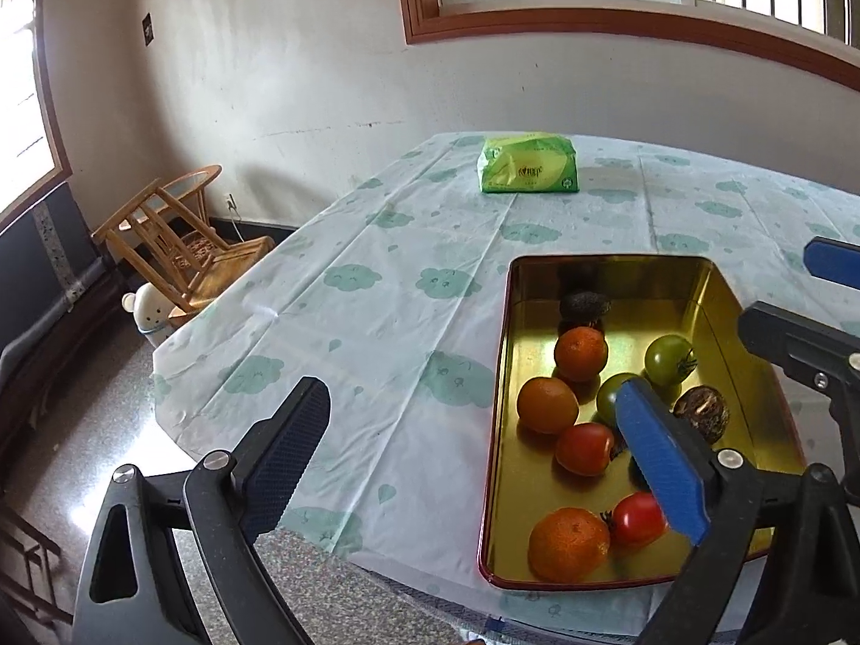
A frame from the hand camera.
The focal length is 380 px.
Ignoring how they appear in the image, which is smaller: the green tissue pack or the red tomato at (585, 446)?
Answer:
the red tomato
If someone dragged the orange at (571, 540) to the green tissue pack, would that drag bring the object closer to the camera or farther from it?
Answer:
farther
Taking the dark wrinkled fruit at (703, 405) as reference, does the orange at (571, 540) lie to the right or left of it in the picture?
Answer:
left
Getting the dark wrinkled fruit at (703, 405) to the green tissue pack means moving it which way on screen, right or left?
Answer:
left
